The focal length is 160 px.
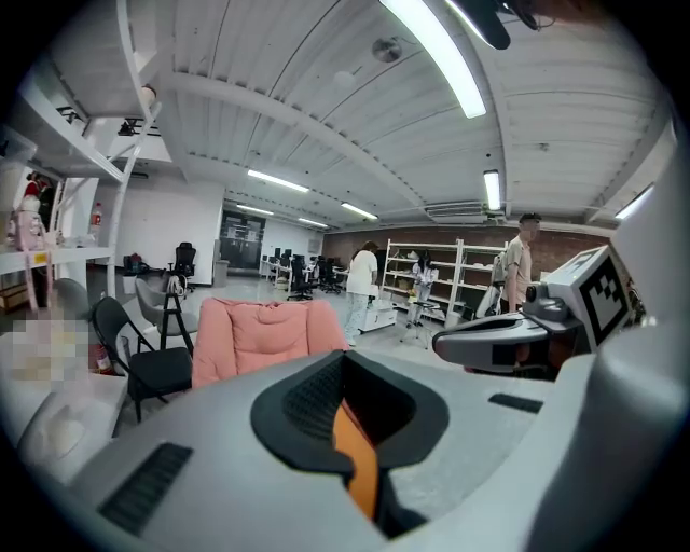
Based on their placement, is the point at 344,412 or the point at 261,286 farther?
the point at 261,286

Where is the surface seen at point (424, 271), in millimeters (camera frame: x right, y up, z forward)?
(1580, 23, 2910)

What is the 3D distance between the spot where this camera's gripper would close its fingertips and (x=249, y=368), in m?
0.700

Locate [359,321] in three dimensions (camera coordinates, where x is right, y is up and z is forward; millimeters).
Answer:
(260, -723, 2296)

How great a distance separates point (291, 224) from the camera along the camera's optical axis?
18.433 ft

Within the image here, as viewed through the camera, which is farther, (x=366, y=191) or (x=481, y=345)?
(x=366, y=191)

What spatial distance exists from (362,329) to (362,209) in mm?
3016

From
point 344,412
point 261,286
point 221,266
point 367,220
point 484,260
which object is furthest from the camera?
point 367,220

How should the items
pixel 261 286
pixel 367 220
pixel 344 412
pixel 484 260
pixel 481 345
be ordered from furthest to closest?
pixel 367 220
pixel 261 286
pixel 484 260
pixel 344 412
pixel 481 345

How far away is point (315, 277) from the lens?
5293 mm

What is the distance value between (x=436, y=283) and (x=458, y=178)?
8.321 ft

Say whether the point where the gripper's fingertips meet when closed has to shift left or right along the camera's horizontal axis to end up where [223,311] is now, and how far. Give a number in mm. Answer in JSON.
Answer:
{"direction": "left", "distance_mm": 513}

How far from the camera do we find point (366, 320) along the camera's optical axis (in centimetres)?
247.9

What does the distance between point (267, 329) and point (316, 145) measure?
8.888ft

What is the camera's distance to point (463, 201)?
300.6cm

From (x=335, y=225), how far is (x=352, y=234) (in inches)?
31.02

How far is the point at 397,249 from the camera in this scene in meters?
4.947

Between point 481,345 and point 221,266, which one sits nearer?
point 481,345

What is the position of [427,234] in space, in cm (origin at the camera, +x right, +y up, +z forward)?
(246.2, 109.0, 428.1)

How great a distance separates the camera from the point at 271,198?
15.702ft

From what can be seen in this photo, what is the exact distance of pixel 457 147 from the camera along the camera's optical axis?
63.14 inches

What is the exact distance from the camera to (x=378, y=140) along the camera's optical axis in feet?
6.251

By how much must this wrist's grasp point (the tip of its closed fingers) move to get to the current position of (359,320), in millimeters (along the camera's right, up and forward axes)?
(250, -648, 2169)

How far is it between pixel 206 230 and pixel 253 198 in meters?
1.929

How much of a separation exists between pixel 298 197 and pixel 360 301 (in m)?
3.821

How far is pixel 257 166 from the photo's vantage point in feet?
9.269

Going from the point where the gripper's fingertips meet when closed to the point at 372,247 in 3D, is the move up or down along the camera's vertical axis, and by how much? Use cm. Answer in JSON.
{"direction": "up", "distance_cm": 41.8}
